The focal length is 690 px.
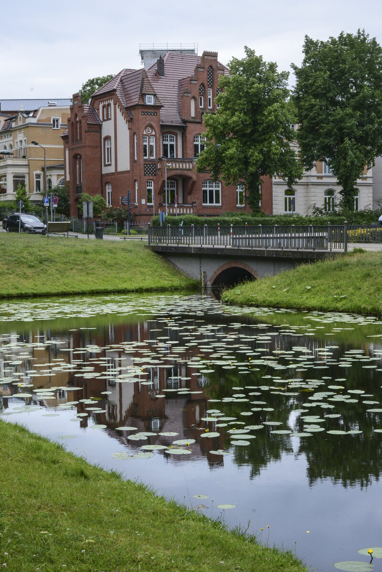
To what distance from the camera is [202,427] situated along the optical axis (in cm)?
838

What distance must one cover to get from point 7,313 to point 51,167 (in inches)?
2347

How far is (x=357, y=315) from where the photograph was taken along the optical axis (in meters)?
19.9

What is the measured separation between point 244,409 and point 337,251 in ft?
55.1

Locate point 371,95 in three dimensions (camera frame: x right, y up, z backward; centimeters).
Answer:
(1275, 1349, -4884)

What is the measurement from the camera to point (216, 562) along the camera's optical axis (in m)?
4.56

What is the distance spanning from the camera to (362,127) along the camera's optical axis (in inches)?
1950

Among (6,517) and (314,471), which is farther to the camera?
(314,471)

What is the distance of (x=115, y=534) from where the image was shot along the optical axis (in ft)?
15.9

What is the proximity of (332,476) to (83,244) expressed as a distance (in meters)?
33.1

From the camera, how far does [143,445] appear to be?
25.3 ft

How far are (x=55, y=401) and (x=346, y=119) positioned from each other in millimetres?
42479

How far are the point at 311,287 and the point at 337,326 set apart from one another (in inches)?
239

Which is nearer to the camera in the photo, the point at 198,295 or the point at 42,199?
the point at 198,295

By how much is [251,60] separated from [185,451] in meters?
45.3

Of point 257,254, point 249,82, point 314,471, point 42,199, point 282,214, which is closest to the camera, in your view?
point 314,471

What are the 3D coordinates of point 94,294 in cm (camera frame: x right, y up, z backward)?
(-438, -40, -3133)

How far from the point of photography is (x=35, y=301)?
27672 mm

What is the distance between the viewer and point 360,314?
20.3 metres

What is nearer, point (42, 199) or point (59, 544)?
point (59, 544)

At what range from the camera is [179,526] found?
205 inches

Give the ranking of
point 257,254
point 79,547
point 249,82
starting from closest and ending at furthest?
point 79,547
point 257,254
point 249,82

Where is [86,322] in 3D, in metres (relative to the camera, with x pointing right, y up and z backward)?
(-2.96, -1.03, -19.55)
